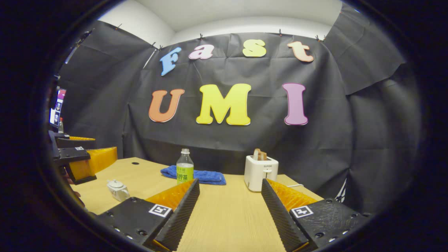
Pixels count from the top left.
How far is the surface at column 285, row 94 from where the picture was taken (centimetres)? It's 73.3 centimetres away.
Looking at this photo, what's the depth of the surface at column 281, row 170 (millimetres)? The depth is 695 millimetres.
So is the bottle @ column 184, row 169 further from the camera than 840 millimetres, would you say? no
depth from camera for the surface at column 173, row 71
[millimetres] About 1041 millimetres from the camera.
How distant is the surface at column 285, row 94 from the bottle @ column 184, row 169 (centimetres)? Roughly 75.3 centimetres in a straight line.
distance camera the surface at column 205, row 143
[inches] 31.6 inches or so.
